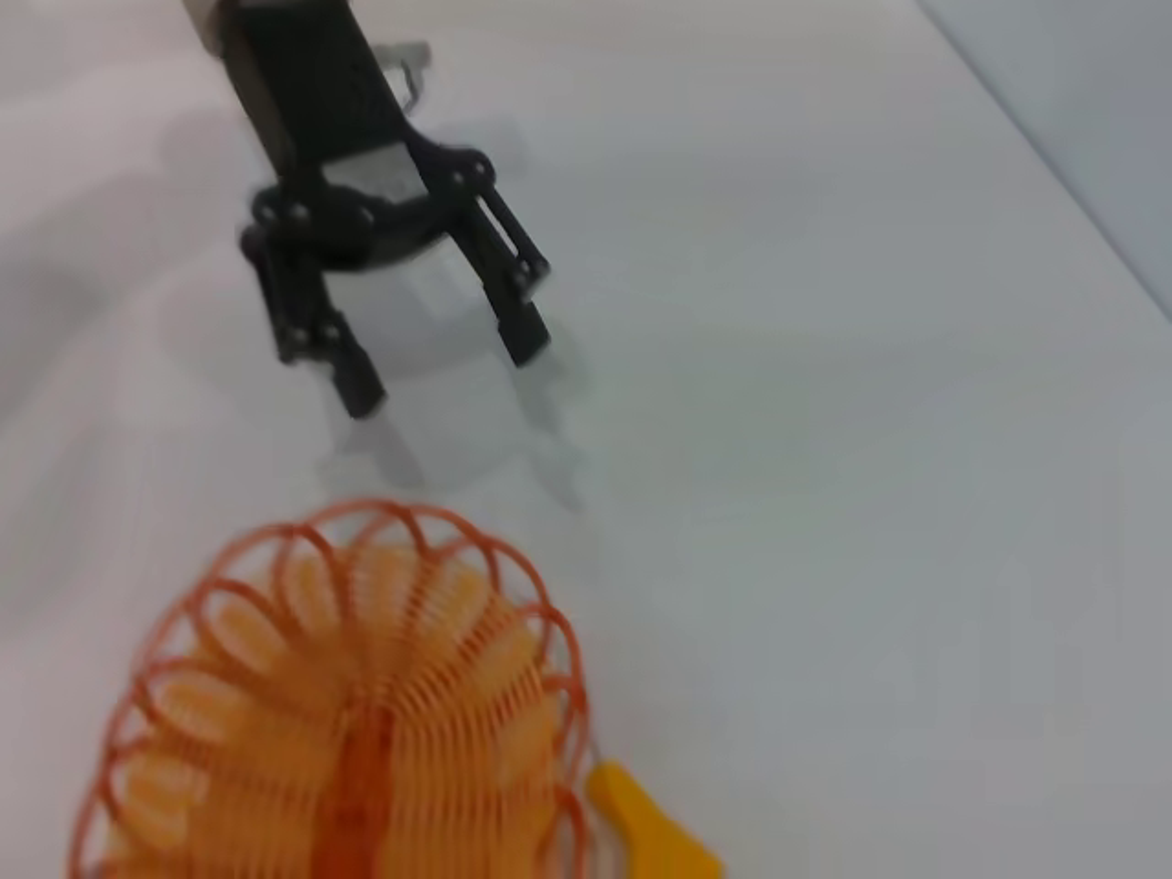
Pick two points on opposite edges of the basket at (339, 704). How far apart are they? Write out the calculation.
Actual size ~ 14.2 cm
Edge pixels: (129, 688), (583, 688)
Size in pixels = 583 - 129 = 454 px
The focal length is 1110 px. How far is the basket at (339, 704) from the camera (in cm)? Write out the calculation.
Distance = focal length * actual size / size in pixels = 1110 * 14.2 / 454 = 34.7 cm
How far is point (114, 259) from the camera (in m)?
0.481
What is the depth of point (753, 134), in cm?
62.8
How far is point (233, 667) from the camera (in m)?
0.353
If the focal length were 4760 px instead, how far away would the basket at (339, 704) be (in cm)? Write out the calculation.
Distance = focal length * actual size / size in pixels = 4760 * 14.2 / 454 = 148.9 cm
